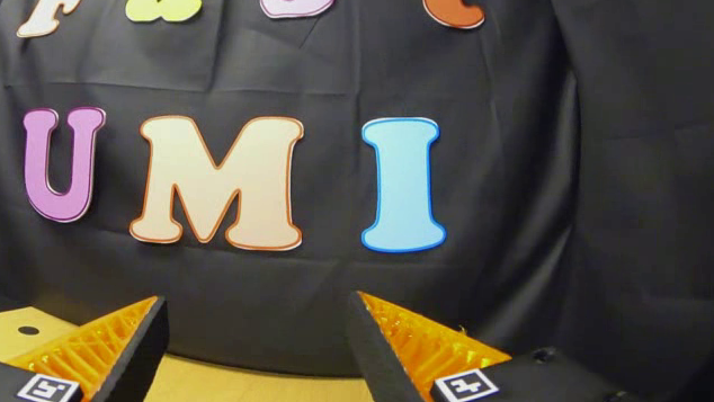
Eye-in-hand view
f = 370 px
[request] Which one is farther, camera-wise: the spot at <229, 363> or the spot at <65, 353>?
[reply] spot at <229, 363>
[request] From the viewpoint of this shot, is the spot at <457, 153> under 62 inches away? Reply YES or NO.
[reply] YES
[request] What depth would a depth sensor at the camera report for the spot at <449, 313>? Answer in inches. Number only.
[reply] 28.4
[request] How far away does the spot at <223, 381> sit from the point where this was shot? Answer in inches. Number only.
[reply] 25.6
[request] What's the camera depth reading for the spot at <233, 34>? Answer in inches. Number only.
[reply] 28.0
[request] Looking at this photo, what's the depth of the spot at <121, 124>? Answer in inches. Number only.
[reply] 25.8
